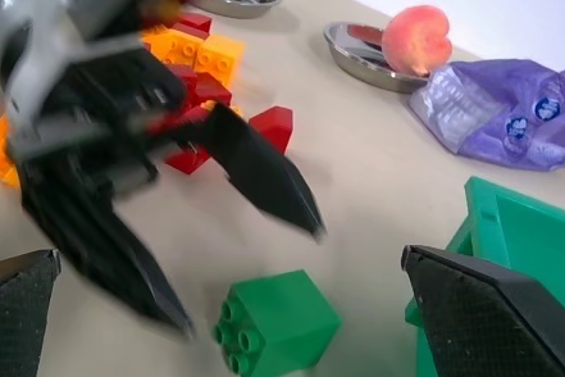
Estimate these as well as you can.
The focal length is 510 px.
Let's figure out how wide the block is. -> 52 millimetres
